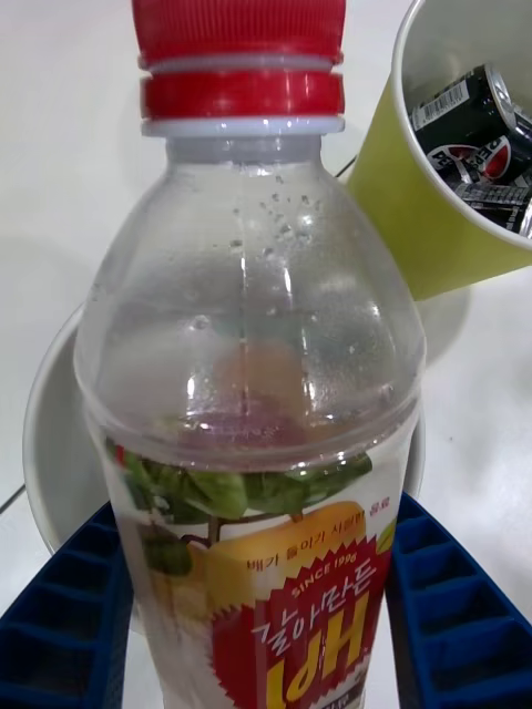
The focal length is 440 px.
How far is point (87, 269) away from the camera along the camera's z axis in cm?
44.9

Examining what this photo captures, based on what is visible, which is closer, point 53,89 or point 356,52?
point 53,89

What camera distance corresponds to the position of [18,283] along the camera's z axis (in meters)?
0.439

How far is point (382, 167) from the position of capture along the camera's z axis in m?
0.307

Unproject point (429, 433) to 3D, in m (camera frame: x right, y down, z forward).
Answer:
(0.179, 0.084, 0.472)

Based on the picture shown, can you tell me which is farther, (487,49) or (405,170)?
(487,49)

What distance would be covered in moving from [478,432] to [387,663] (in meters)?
0.256

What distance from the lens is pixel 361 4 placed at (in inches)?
20.83

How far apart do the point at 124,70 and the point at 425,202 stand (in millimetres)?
393

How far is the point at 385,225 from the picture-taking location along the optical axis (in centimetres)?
34.4

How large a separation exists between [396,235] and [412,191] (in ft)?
0.199

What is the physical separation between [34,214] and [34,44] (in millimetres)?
192

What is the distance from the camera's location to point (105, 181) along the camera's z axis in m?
0.462

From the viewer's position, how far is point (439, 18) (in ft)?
0.991

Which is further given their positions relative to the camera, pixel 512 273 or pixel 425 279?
pixel 512 273

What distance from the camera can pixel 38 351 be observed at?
43.4cm

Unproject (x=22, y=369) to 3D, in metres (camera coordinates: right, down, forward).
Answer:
(-0.240, 0.013, 0.430)
